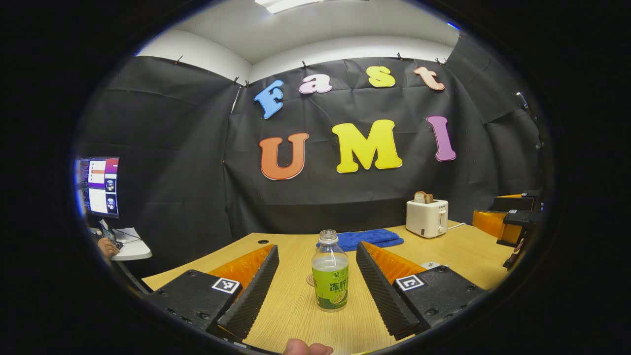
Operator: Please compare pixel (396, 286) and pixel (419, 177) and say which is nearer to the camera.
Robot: pixel (396, 286)
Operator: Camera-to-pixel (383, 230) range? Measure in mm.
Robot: 580
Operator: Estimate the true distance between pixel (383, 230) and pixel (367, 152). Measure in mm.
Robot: 415
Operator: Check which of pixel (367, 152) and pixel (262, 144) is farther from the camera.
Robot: pixel (262, 144)
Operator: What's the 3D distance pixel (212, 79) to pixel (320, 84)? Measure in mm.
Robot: 894
